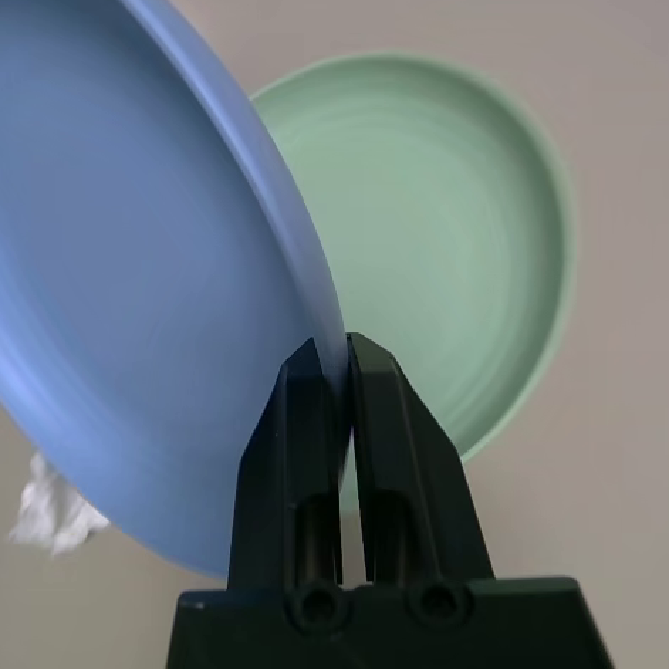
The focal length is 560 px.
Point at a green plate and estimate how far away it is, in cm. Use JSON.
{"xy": [432, 185], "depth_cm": 24.2}
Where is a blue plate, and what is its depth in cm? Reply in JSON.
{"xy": [100, 213], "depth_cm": 16.1}
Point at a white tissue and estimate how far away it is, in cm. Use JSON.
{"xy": [56, 520], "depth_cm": 28.7}
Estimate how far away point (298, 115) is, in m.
0.273
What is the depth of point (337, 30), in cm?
28.9
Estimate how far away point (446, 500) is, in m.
0.081
